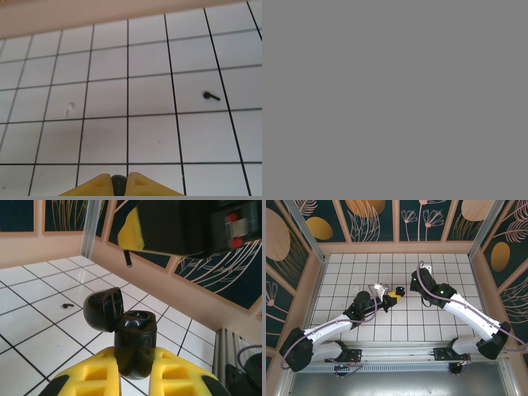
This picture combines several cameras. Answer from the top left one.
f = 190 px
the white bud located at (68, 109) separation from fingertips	37 centimetres
